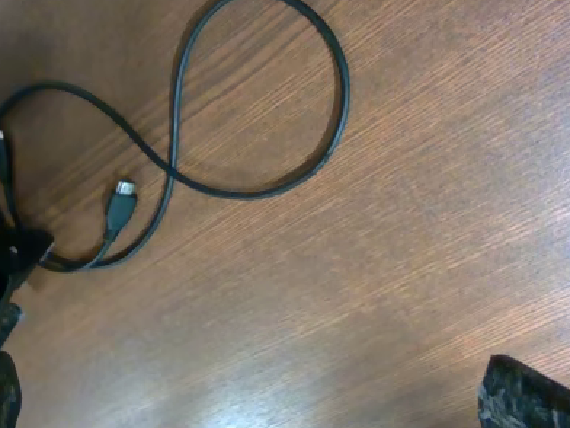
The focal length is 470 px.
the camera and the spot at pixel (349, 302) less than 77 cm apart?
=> Yes.
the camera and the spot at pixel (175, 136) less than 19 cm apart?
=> No.
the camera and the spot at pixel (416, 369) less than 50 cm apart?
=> Yes.
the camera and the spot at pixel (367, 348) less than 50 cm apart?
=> Yes.
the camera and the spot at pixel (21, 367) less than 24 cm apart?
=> No.
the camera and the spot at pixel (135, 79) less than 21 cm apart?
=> No.
